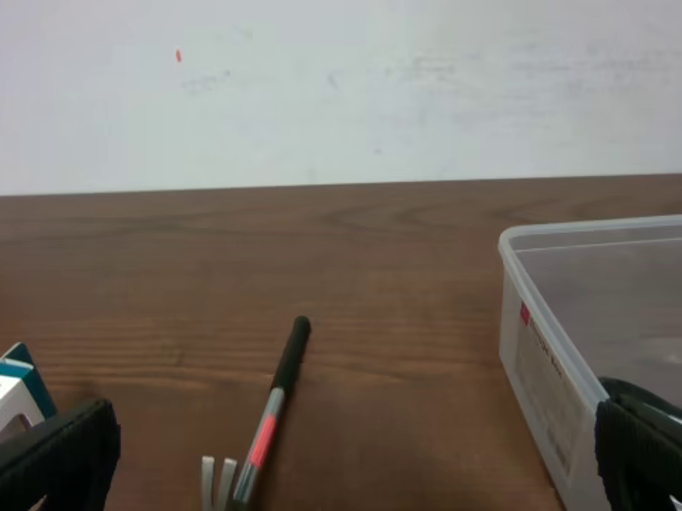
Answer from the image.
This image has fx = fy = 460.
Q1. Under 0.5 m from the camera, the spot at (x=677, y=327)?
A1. yes

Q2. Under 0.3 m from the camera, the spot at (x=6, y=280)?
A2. no

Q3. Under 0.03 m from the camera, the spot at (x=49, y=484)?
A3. no

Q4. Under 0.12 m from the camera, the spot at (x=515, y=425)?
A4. no

